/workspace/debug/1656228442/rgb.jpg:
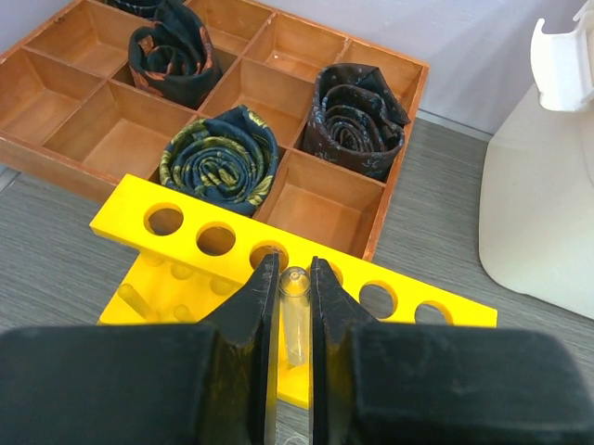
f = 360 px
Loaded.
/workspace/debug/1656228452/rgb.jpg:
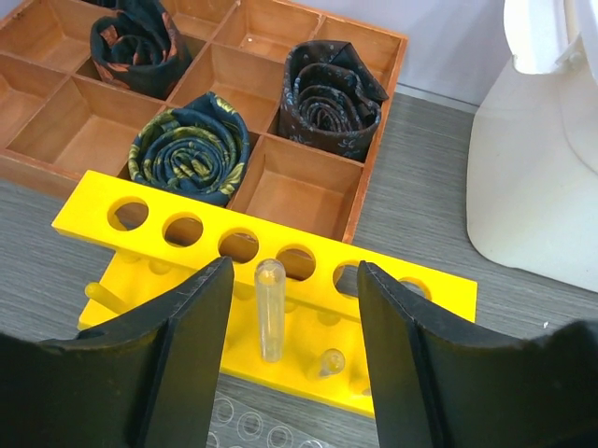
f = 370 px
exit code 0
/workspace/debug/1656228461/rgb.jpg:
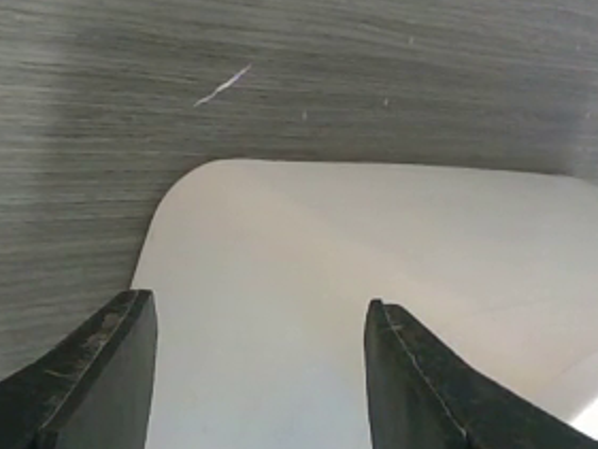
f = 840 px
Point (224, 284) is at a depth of twenty-seven centimetres.
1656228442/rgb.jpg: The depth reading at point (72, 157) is thirty centimetres.
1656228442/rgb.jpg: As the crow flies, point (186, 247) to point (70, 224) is fifteen centimetres.
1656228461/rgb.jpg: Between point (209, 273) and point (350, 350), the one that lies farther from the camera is point (209, 273).
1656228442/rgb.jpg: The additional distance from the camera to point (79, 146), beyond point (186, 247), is ten centimetres.
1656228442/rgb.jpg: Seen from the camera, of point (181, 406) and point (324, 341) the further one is point (324, 341).
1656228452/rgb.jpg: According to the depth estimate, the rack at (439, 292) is nineteen centimetres from the camera.
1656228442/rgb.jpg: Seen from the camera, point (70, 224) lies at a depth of twenty-nine centimetres.
